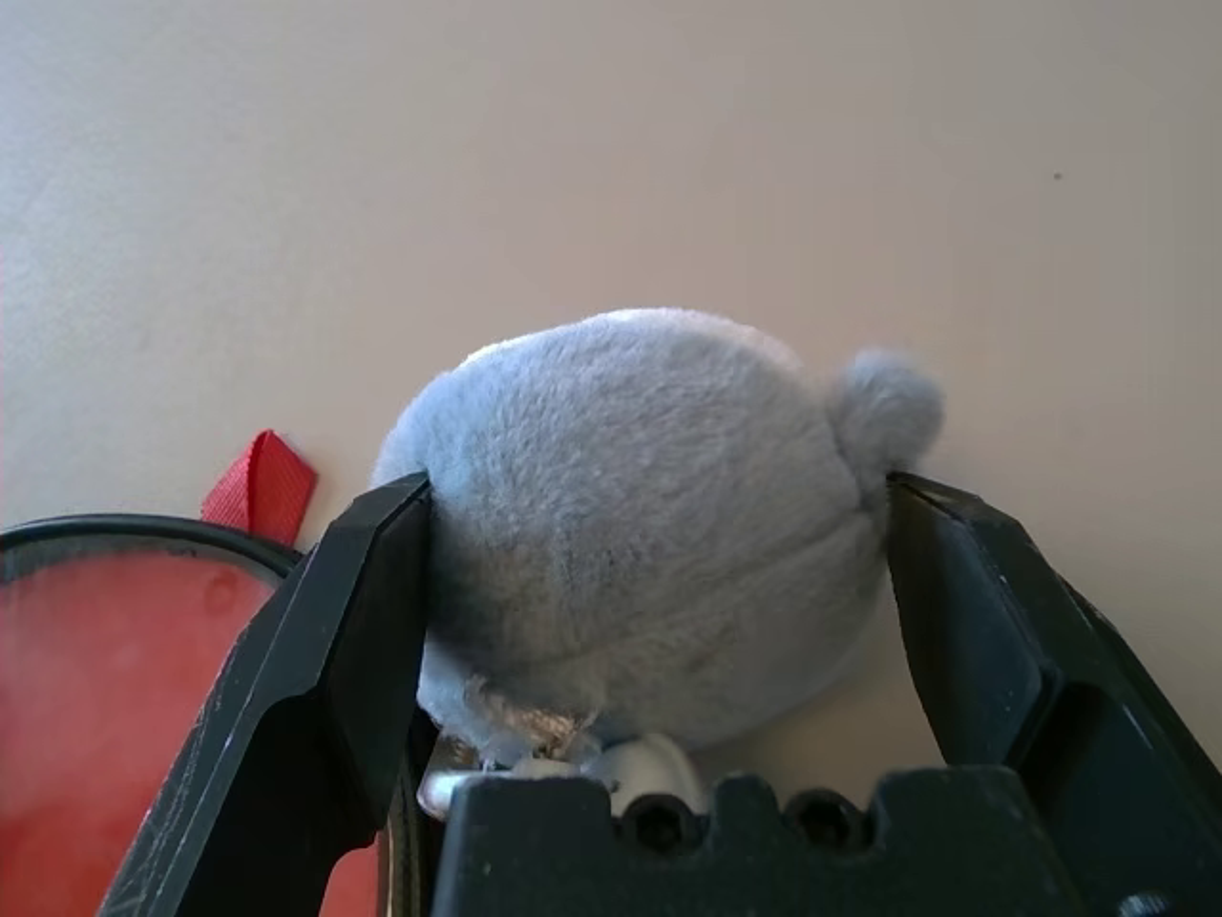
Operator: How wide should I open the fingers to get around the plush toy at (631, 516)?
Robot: About 0.08 metres.
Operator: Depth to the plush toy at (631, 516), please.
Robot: 0.12 metres or so.
